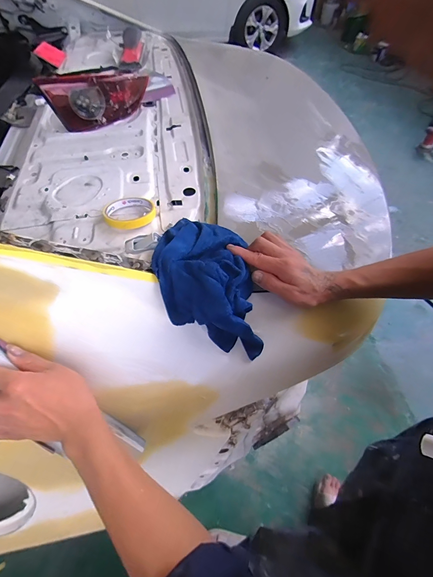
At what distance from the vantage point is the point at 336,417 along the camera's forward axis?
1307mm

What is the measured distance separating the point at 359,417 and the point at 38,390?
1382mm

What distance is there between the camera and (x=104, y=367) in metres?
0.390

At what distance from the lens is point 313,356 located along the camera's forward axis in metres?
0.462

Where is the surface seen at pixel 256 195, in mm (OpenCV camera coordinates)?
(79, -184, 571)

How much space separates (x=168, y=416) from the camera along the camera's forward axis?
42.1 centimetres

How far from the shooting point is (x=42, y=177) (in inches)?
22.62

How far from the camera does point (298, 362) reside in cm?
46.0

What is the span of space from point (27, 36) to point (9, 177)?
2.752 ft

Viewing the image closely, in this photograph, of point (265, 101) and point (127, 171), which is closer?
point (127, 171)

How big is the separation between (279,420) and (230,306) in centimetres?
38.6

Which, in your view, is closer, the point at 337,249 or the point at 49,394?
the point at 49,394

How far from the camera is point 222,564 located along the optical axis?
25.0cm

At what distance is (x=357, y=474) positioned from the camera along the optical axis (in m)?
0.489

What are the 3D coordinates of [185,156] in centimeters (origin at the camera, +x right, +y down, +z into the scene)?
(-6.7, -28.3, 62.1)

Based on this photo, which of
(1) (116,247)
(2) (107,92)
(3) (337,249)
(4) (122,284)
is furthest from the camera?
(2) (107,92)

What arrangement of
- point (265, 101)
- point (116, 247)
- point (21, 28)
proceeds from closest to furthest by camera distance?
point (116, 247), point (265, 101), point (21, 28)

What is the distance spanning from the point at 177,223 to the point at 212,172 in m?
0.159

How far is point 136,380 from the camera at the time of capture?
1.321 feet

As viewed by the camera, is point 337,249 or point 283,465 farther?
point 283,465

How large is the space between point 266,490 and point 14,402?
1.170m

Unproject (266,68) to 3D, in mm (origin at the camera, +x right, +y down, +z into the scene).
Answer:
(152, -666, 878)

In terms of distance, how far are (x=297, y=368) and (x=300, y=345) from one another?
41 mm
